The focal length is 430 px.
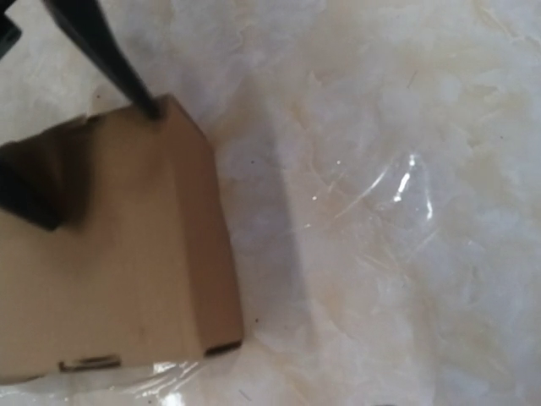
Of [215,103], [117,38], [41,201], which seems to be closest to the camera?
[41,201]

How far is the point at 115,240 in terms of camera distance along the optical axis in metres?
0.17

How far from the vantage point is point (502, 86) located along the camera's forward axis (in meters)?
0.22

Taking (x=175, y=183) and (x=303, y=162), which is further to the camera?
(x=303, y=162)

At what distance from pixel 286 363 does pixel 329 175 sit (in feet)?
0.32

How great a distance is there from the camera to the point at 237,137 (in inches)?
9.49

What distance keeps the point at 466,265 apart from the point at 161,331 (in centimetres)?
14.5

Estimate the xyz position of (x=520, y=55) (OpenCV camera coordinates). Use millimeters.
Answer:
(145, -85, 218)

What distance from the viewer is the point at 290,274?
0.709ft

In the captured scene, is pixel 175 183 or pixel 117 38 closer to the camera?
pixel 175 183

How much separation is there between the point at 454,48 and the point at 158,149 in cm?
17.4

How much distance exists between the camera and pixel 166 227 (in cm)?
16.7

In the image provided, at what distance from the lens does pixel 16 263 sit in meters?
0.17

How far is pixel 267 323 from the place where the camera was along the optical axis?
0.697 ft

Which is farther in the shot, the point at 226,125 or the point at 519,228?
the point at 226,125

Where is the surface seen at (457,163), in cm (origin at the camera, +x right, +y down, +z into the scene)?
(9.9, -2.1, 21.2)

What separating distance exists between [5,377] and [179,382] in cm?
8.6

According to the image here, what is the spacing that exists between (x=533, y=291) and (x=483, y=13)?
161 millimetres

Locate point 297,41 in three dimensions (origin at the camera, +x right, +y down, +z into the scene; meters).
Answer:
(0.019, -0.096, 0.248)

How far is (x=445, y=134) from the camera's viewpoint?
0.22 m

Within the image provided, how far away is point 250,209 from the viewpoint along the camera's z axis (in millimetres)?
229

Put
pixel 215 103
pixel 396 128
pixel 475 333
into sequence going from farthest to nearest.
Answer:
1. pixel 215 103
2. pixel 396 128
3. pixel 475 333

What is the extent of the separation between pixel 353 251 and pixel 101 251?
0.391ft
